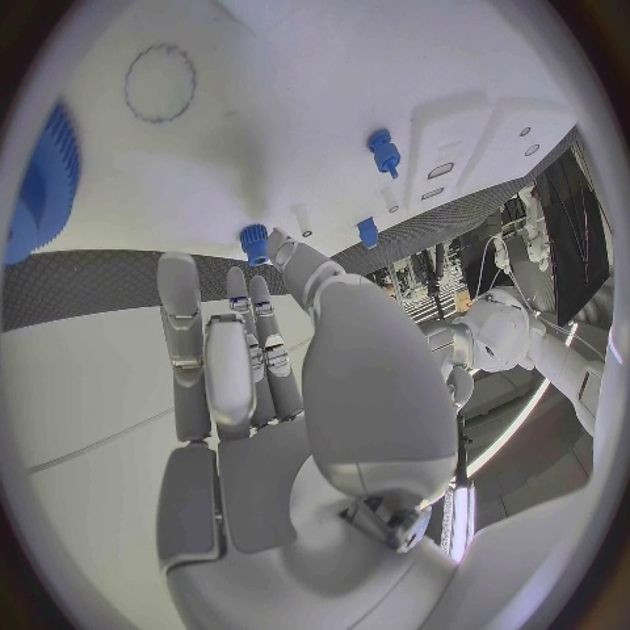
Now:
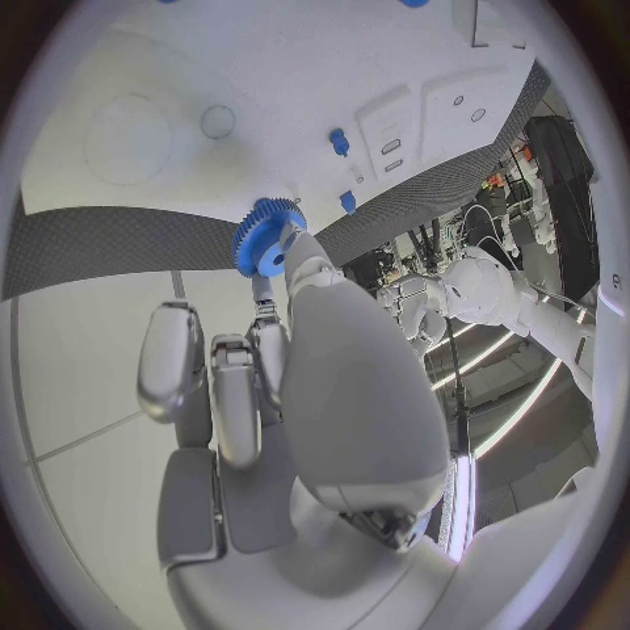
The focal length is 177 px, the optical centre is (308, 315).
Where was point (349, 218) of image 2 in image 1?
[360, 245]
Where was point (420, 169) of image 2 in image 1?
[452, 198]
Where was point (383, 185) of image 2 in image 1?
[411, 213]
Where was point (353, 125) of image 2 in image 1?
[406, 128]
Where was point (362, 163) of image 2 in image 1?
[398, 185]
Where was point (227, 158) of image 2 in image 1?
[196, 159]
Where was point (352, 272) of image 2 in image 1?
hidden
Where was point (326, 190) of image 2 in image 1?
[344, 217]
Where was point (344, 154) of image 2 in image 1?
[391, 171]
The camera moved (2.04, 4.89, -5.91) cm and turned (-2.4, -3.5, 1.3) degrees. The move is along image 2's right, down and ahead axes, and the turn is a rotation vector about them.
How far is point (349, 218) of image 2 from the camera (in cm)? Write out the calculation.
Match in image 1: (360, 245)
Lens distortion: too large to triangulate
Depth by eye ≈ 33.6 cm
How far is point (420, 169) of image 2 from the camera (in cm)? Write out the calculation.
Match in image 1: (452, 198)
Lens distortion: too large to triangulate
Depth by eye ≈ 21.3 cm
